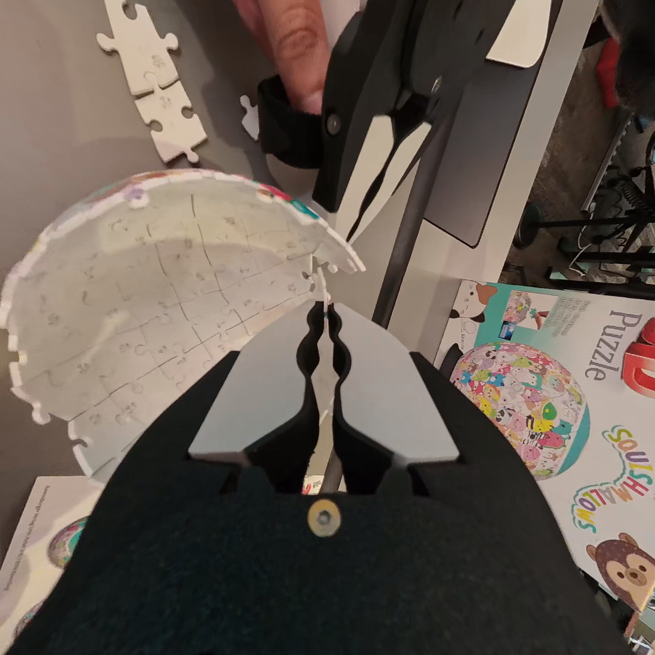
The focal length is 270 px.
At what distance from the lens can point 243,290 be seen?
16.2 cm

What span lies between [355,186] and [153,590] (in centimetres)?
13.9

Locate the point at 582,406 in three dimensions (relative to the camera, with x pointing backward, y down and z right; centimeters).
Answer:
(-20.6, 5.9, 19.1)

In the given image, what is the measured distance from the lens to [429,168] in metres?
0.242

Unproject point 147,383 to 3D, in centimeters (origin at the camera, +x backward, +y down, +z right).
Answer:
(-14.0, 2.8, -9.2)

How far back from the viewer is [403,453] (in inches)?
2.51

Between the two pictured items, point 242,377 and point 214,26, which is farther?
point 214,26

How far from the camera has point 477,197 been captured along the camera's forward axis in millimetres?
284

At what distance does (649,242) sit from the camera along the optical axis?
8.733 feet

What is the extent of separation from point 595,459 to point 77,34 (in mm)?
383

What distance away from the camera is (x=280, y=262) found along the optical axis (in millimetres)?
150

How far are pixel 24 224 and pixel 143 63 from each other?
96 millimetres

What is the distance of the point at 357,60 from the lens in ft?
0.276

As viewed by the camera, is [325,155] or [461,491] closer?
[461,491]

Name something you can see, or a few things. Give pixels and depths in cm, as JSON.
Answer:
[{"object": "puzzle ball", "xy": [142, 294], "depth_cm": 12.9}]

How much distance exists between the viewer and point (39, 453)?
15.3cm

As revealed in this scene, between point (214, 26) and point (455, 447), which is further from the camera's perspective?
point (214, 26)

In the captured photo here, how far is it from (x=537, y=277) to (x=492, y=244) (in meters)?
1.850
